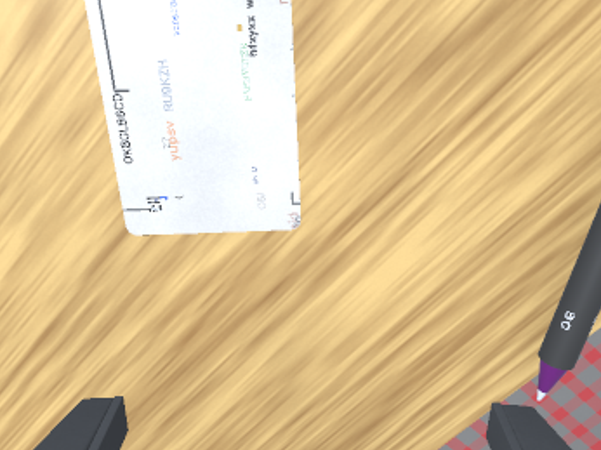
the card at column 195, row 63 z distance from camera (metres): 0.173
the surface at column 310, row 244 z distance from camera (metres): 0.192
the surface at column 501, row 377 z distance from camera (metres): 0.209
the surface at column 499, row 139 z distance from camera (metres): 0.180
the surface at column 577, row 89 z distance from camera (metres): 0.175
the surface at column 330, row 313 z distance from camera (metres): 0.201
